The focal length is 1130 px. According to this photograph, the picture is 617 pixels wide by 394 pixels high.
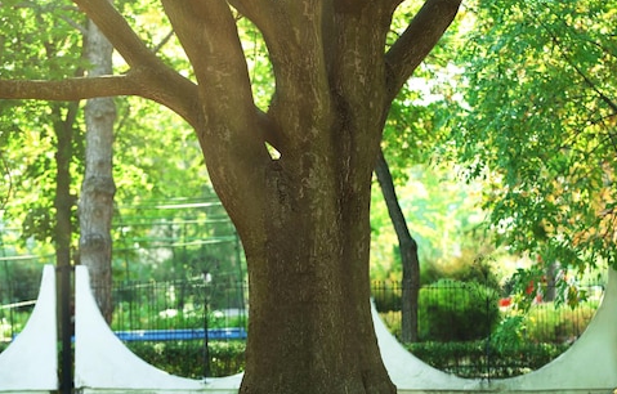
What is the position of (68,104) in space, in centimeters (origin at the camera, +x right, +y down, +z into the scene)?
(-543, -209, 2567)

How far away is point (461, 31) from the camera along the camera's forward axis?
23.9 metres

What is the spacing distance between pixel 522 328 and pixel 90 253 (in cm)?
926

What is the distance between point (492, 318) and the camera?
858 inches

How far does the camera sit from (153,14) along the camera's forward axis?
2852 centimetres

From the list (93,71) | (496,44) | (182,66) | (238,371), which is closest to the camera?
(496,44)

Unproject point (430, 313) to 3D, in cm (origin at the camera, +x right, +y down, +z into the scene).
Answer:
(248, 236, 2285)

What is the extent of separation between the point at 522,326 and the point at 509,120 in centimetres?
293

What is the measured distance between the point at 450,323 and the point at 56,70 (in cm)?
937

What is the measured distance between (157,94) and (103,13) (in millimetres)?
953

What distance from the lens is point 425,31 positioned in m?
11.1

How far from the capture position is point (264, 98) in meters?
26.9

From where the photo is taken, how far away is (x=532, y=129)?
51.6 feet

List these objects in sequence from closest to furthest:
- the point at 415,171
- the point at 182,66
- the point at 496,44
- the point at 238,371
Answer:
the point at 496,44, the point at 238,371, the point at 182,66, the point at 415,171

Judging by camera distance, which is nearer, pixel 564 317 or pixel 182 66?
pixel 564 317

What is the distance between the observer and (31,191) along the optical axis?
3215cm

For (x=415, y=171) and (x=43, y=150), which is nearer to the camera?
(x=43, y=150)

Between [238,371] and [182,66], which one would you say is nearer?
[238,371]

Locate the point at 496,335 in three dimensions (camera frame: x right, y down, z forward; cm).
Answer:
(275, 202, 1648)

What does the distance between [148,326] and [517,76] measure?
433 inches

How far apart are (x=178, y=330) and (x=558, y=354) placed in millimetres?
7201

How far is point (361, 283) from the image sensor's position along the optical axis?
35.1 ft

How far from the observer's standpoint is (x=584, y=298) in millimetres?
15793
